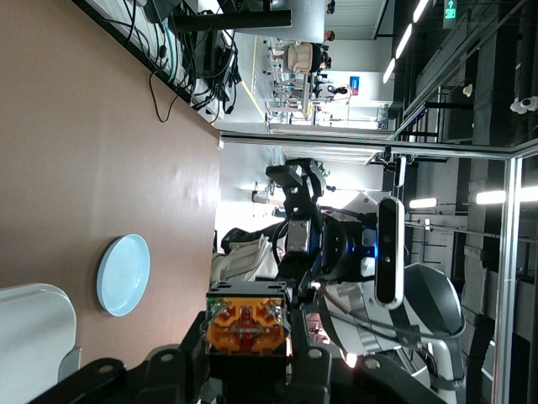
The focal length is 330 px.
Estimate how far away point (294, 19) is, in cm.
100.4
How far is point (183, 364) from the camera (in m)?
0.113
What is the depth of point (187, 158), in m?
1.081
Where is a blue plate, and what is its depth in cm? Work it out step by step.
Position in the image: (123, 268)
Opposite edges: (110, 313), (136, 235)
Size in pixels = sqrt((136 - 110)^2 + (313 - 235)^2) = 82 px
Real size: about 17.5 cm
Depth = focal length * real size / size in pixels = 330 * 17.5 / 82 = 70.4 cm
